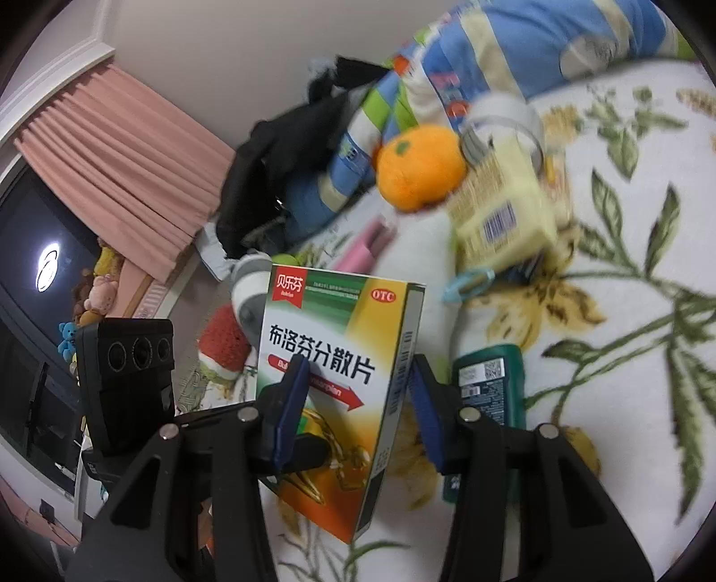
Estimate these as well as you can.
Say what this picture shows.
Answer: A black gripper is in front of a colourful medicine box, with various items lying on a flower-patterned sheet behind it.
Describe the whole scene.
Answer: The view is tilted and shows a bed with a white sheet printed with leaves and flowers, scattered with a medicine box, a green bottle, a pale yellow packet and a round orange object. A colourful patterned blanket and some dark fabric lie further back. On the left are pink curtains, a dark window and some soft toys, and black gripper fingers fill the lower foreground.
i need the depth for the yellow pack at [505, 215]
Answer: 6.4in
Is the point at [539, 458] less than 1.3in away from where the picture was taken?
Answer: no
The point at [545, 383] to the point at [501, 117], how far?
Answer: 7.8in
Is the point at [419, 442] farther from the camera than the dark green bottle at [488, 385]?
Answer: yes
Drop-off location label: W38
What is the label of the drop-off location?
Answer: The drop-off location is labelled W38.
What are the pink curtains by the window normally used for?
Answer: Covering the window and blocking light
